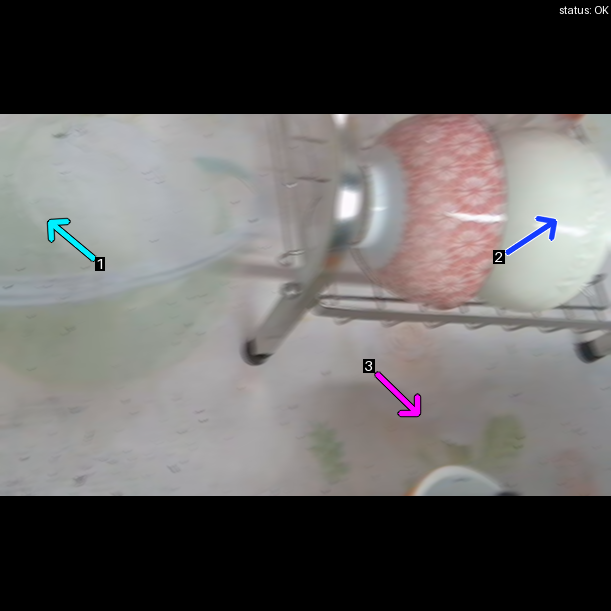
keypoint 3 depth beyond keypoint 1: 0.07 metres
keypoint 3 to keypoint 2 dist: 0.15 metres
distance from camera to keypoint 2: 0.31 metres
